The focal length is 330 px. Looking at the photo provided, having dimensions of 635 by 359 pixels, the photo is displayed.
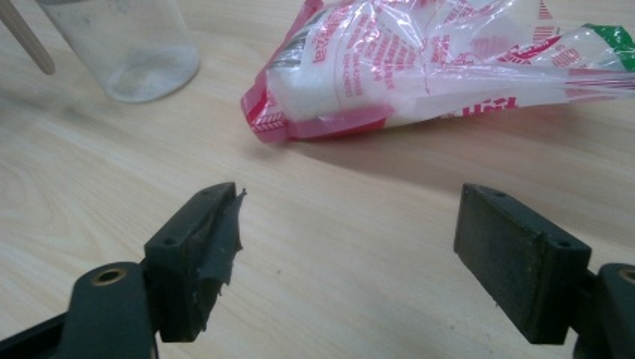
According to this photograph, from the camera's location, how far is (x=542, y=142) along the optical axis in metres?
0.181

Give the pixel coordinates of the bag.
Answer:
[426, 63]

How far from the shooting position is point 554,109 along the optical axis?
0.194 m

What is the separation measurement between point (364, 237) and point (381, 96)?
68 millimetres

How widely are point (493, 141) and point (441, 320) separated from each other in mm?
108

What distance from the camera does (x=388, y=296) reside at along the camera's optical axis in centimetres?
13.8

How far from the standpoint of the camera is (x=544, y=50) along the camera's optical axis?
0.168m

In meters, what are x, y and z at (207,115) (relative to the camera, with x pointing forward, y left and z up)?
(0.228, 0.077, 0.045)

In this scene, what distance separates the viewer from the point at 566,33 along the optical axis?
16.9 cm

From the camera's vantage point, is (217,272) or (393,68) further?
(393,68)

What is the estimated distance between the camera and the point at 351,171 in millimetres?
183

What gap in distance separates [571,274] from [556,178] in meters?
0.125

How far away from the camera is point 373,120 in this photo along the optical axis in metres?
0.167

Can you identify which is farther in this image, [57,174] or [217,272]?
[57,174]

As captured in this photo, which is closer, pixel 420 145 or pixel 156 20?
pixel 420 145

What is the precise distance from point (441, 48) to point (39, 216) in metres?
0.249

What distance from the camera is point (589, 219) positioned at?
15.0 centimetres

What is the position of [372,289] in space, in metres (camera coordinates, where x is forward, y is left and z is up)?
(0.141, -0.024, -0.048)
